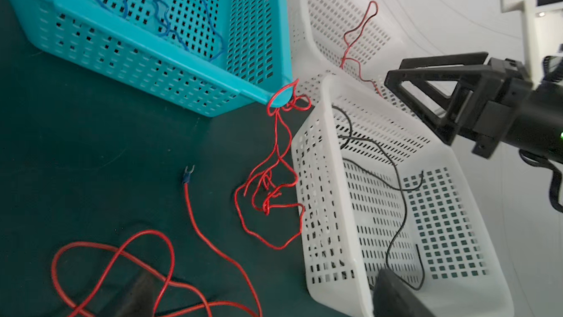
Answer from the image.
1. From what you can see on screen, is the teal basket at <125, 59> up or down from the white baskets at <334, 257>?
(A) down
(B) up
(B) up
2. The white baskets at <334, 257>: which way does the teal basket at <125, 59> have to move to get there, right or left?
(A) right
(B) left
(A) right
